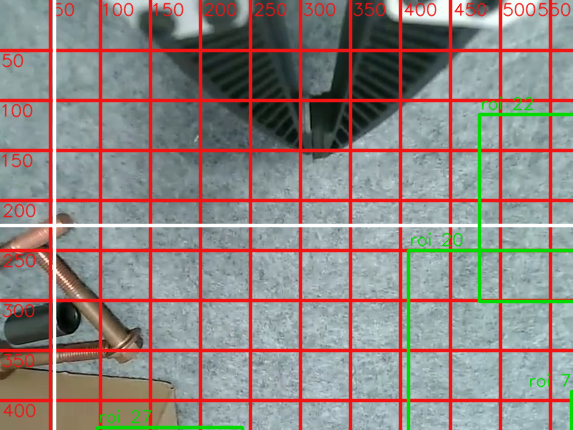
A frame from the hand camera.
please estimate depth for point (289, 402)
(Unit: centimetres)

24.6 cm

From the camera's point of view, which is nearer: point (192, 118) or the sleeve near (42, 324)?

Point (192, 118)

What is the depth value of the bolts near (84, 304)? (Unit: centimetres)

21.1 cm

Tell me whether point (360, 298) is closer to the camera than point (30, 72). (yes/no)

No

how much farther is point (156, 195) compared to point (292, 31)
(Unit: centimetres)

3.5 cm

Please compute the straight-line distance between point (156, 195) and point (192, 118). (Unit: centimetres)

4.2 cm

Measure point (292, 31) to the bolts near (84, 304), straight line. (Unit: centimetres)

16.8 cm

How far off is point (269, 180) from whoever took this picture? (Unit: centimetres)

18.3 cm

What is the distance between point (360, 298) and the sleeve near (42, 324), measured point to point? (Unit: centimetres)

16.5 cm

